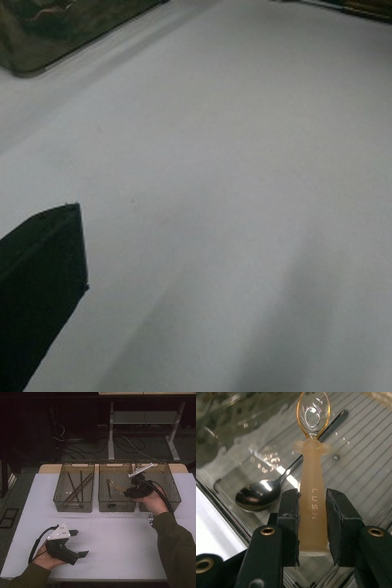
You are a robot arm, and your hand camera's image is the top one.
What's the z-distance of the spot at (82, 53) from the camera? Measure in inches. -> 9.0 inches from the camera.
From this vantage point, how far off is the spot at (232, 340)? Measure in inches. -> That's 5.0 inches.
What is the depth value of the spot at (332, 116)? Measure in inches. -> Roughly 8.3 inches.
